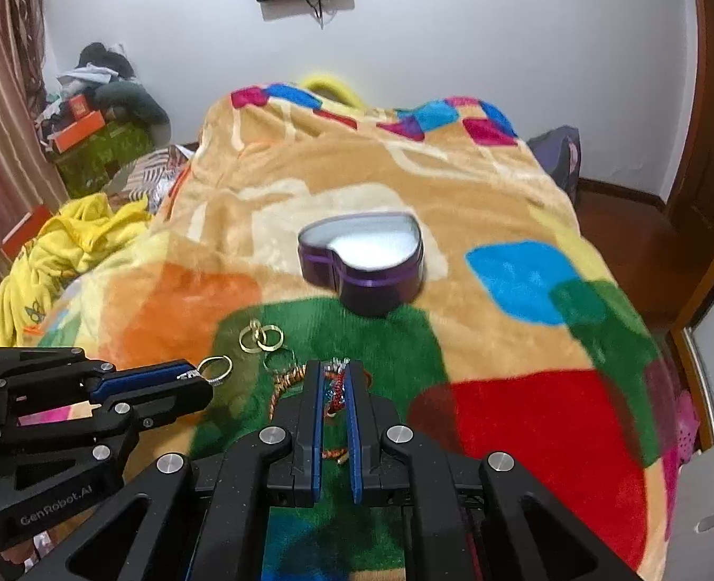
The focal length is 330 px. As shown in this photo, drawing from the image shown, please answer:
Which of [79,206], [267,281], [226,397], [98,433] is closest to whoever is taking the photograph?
[98,433]

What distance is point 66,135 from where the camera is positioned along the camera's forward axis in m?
0.964

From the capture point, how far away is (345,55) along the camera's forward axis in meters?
1.204

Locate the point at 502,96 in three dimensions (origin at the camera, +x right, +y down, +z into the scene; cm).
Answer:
(71.1, -90.6, 123.7)

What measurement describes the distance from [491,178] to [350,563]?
59.8 cm

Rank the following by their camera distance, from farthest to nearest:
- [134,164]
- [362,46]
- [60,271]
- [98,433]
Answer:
1. [362,46]
2. [134,164]
3. [60,271]
4. [98,433]

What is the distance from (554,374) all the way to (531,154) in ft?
2.000

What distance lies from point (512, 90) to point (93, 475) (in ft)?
5.659

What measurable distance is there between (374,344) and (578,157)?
1.467 meters

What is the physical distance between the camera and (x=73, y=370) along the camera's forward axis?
0.112 metres

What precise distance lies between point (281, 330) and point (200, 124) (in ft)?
5.809

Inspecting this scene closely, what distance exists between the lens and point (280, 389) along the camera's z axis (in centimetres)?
18.6

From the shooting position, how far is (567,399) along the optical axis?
6.24 inches

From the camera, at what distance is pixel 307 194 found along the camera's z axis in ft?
1.198

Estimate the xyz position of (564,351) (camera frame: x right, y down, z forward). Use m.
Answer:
(0.140, 0.040, 0.184)

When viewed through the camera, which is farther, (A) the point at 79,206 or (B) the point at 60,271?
(A) the point at 79,206

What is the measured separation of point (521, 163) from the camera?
1.911ft

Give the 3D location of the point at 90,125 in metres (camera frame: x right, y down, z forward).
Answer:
(-1.269, -0.813, 1.031)

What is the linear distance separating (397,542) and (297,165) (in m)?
0.400

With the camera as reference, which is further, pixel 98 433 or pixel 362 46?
pixel 362 46

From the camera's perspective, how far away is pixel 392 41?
113.1 centimetres

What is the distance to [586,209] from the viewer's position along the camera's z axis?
137.0 centimetres

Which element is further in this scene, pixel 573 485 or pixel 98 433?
pixel 573 485
